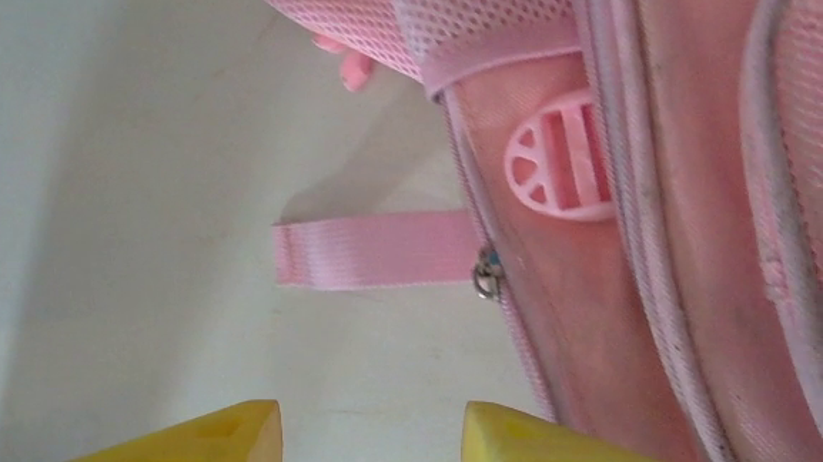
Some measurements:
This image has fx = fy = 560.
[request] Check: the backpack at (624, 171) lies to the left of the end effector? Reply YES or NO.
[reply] NO
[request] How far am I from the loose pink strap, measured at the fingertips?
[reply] Approximately 11.6 centimetres
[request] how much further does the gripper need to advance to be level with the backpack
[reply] Approximately 4.9 centimetres
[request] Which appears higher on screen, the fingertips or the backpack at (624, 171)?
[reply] The backpack at (624, 171)
